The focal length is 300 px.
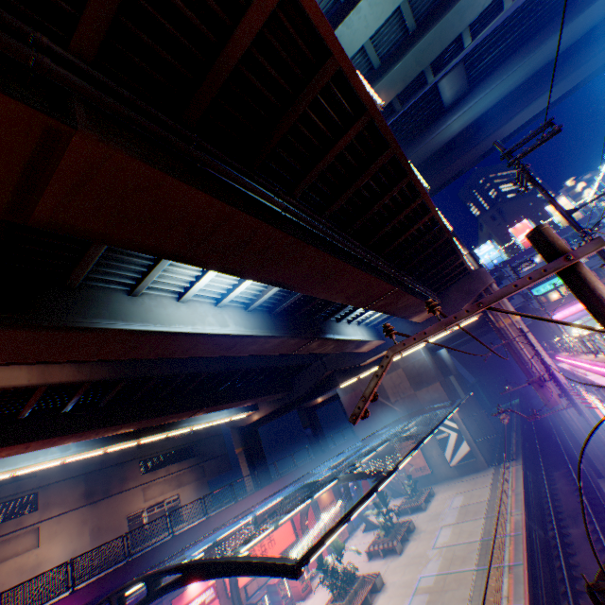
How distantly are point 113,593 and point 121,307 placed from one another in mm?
11418

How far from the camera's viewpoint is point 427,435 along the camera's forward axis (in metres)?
18.1

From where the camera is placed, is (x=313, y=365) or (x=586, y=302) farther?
(x=313, y=365)

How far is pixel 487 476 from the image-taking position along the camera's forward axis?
1084 inches

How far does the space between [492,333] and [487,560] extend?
243ft

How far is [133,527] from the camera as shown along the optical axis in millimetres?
34906

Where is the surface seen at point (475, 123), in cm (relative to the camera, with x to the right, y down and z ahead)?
(1935, -1999, 3375)

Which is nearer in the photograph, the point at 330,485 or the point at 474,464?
the point at 330,485

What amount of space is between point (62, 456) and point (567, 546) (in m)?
30.2

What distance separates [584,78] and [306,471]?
51975 mm

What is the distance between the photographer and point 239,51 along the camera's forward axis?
17.5 feet

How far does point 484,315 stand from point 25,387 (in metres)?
28.6

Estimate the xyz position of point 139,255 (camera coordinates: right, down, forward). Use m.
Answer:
(-4.83, -1.38, 8.95)

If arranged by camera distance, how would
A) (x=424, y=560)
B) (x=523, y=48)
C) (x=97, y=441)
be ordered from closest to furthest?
(x=424, y=560) → (x=97, y=441) → (x=523, y=48)

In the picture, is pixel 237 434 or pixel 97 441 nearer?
pixel 97 441

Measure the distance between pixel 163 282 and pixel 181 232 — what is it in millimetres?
4539

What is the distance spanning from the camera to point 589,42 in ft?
98.2

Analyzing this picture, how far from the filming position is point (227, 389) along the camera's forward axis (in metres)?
25.2

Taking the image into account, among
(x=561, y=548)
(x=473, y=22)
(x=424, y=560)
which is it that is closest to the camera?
(x=561, y=548)

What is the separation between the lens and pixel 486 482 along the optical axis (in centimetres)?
2636

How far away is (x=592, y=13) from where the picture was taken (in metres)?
25.4

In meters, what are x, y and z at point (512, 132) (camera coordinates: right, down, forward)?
(26.57, -21.44, 38.22)

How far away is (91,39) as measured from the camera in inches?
174
